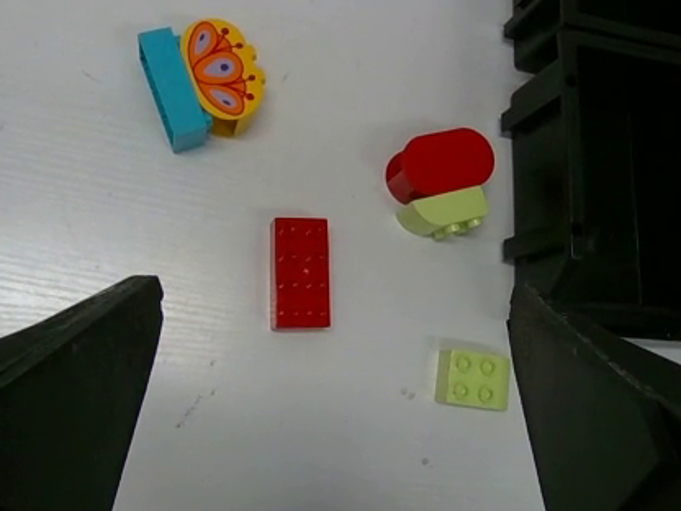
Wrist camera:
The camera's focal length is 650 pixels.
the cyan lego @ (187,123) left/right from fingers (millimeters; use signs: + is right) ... -89
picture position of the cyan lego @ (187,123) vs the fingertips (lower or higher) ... higher
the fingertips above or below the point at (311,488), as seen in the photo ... above
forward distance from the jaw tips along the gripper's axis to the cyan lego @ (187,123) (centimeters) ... 18.5
